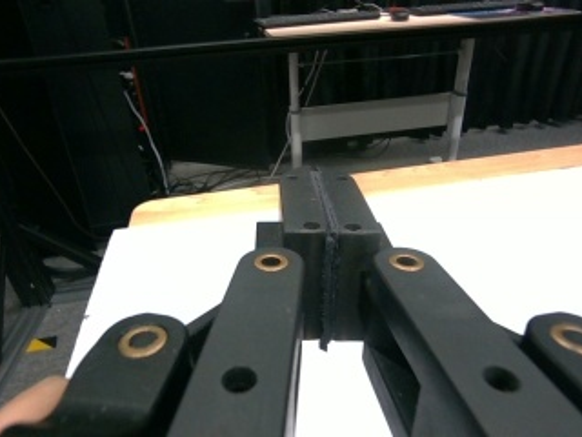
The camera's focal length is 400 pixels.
* **distance camera to point (95, 197):** 1.42 m
* **distance camera to point (515, 142):** 2.42 m
* **distance camera to point (455, 104):** 1.81 m
